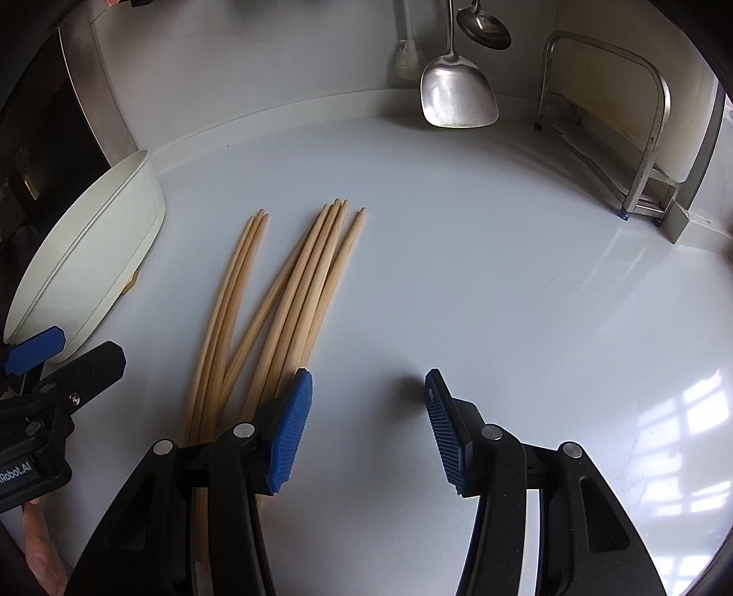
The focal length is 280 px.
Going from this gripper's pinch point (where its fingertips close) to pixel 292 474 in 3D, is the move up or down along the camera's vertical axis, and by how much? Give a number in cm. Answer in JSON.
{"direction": "down", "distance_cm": 3.7}

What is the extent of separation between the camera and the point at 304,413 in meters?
0.111

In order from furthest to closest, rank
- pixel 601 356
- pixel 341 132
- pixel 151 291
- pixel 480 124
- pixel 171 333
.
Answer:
pixel 341 132 → pixel 480 124 → pixel 151 291 → pixel 171 333 → pixel 601 356

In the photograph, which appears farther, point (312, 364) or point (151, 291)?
point (151, 291)

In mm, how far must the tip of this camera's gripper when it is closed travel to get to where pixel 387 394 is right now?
8

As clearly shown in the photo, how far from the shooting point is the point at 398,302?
6.08 inches

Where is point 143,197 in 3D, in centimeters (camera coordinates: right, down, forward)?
(-21.3, -10.6, 18.6)

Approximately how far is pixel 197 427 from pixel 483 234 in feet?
0.696

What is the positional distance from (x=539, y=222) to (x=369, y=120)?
10.69 inches

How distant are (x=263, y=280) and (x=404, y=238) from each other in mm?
97

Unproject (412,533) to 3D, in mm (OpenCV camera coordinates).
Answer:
(18, 93, 89)

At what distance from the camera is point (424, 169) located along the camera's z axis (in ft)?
0.763

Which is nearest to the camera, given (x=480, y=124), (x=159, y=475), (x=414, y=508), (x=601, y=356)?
(x=159, y=475)

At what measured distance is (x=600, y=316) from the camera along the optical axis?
132mm

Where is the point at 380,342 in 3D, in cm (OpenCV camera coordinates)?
(0.6, 1.6, 14.2)

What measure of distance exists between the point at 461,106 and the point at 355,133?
13.3cm

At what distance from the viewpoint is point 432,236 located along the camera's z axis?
0.181 meters

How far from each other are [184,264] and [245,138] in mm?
275

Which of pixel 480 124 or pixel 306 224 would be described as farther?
pixel 480 124

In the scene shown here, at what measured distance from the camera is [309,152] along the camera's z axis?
281 mm

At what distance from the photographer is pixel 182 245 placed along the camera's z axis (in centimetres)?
21.5

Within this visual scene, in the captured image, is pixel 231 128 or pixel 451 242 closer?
pixel 451 242

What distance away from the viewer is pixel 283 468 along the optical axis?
75 mm

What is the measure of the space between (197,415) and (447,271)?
0.541 feet

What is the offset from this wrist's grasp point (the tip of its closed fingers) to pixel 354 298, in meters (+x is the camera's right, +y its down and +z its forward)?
(-0.009, -0.043, 0.030)

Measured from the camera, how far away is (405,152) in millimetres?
256

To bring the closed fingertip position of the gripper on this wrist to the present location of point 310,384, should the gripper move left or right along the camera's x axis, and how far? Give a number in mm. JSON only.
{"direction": "left", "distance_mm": 27}
